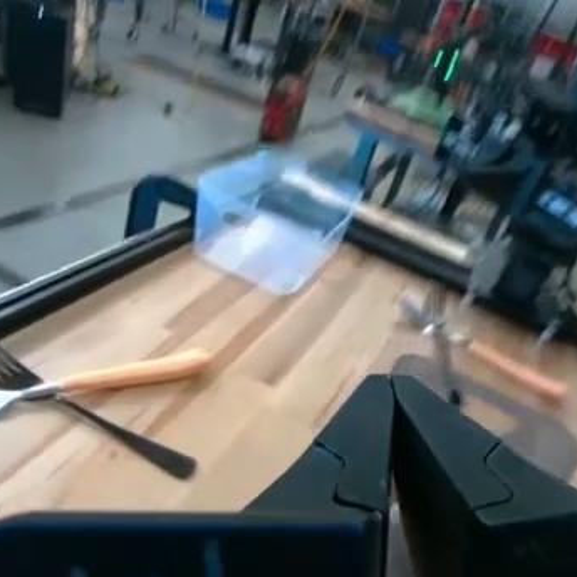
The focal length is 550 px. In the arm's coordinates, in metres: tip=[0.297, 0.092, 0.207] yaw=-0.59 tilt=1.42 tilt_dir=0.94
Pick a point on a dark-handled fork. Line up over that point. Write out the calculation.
Dark-handled fork: pixel (9, 374)
Spot straight below the gripper: below the image
Gap right in the image ≈ -0.183 m
Gap up in the image ≈ 0.209 m
Image right, in the arm's axes = (cos(yaw), sin(yaw)) = (cos(-0.59), sin(-0.59)) = (0.831, -0.556)
Image up, in the arm's axes = (-sin(yaw), cos(yaw)) = (0.556, 0.831)
Move = gap right × image right + gap up × image up = -0.183 × (0.831, -0.556) + 0.209 × (0.556, 0.831) = (-0.036, 0.275) m
Target = tip + move = (0.297, 0.092) + (-0.036, 0.275) = (0.261, 0.367) m
Distance to move = √((-0.036)² + 0.275²) = 0.277 m
Lined up before the move (within 0.02 m)? 0.277 ≥ 0.02, so no
